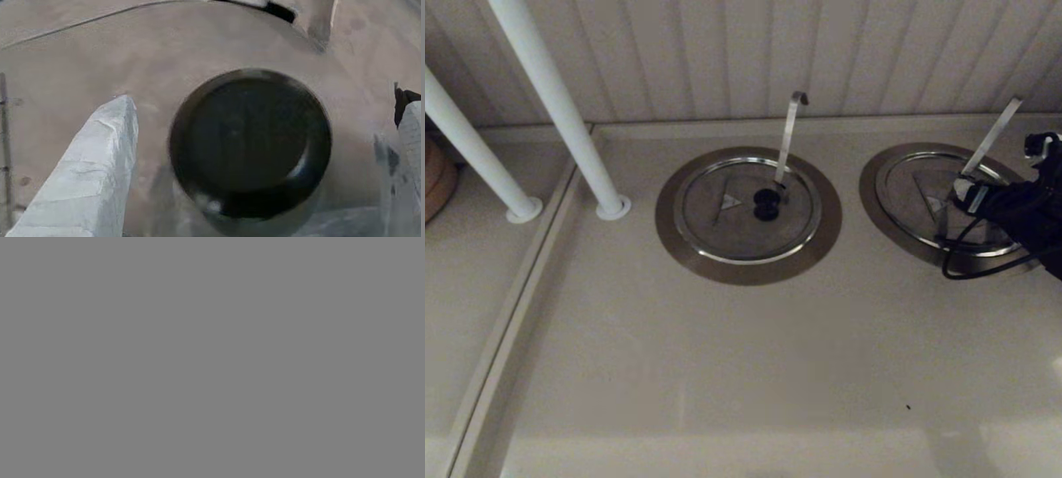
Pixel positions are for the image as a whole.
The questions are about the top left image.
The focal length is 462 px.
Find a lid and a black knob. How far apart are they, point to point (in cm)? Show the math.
Lid: at (73, 46), depth ≈ 16.9 cm
Black knob: at (248, 142), depth ≈ 11.8 cm
Offset in the image plane ≈ 7.1 cm
Depth offset = 16.9 - 11.8 = 5.1 cm
Straight-line distance = √(offset in the image plane² + depth offset²) = √(7.1² + 5.1²) = 8.7 cm
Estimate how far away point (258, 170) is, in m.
0.116
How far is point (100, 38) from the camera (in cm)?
16.9
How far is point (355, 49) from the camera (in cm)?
15.2
